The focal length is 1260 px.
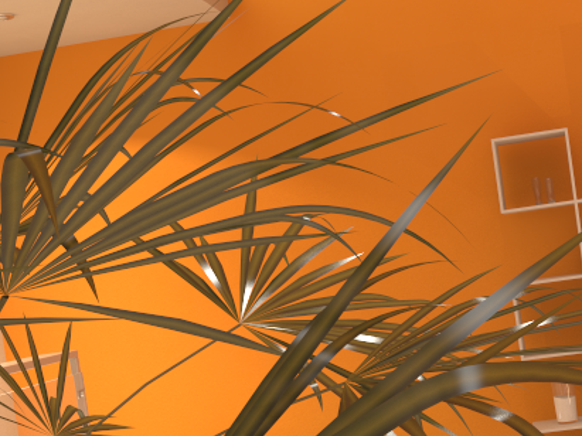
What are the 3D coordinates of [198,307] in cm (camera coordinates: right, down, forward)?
(-54, 53, 744)

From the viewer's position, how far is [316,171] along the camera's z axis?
23.9ft

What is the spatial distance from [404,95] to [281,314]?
14.9 ft

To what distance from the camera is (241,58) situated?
7.40 m

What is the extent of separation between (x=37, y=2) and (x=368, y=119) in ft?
17.3

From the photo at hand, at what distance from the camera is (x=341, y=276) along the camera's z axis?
298 centimetres

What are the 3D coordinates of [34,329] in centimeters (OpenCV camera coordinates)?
(-153, 67, 766)

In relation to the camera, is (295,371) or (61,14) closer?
(295,371)

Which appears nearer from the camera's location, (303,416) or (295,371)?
(295,371)

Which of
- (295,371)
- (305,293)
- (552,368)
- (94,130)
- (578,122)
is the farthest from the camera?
(578,122)

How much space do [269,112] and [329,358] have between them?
6172mm

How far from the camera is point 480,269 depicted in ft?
23.2

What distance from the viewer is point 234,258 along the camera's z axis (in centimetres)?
739

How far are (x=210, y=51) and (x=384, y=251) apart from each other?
20.9 ft

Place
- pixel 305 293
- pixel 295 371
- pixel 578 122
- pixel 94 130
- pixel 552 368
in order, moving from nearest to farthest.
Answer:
1. pixel 552 368
2. pixel 295 371
3. pixel 94 130
4. pixel 305 293
5. pixel 578 122

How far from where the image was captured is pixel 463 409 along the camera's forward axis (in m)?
7.09

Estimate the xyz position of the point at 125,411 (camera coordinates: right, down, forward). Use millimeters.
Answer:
(-981, 1152, 7529)

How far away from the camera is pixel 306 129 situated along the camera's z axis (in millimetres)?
7314

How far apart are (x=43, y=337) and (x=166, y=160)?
51.2 inches

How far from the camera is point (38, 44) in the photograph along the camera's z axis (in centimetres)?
751

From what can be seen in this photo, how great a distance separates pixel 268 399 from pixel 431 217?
19.8 feet

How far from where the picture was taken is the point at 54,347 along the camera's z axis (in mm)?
7630

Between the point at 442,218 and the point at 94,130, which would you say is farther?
the point at 442,218
